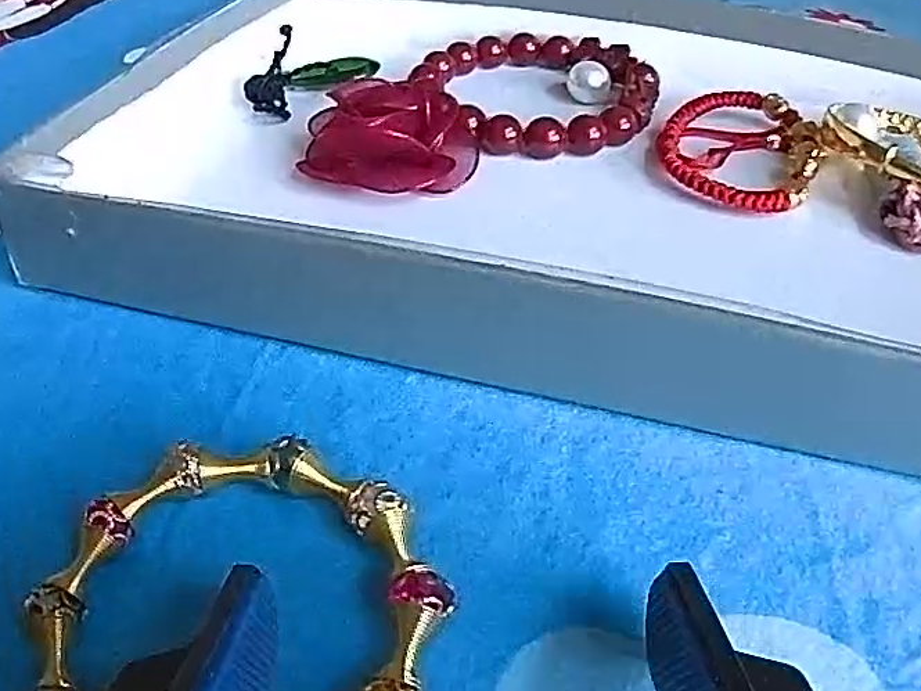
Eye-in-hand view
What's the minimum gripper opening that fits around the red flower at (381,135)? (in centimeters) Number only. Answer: 4.3
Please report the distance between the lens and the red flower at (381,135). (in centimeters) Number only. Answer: 21.1
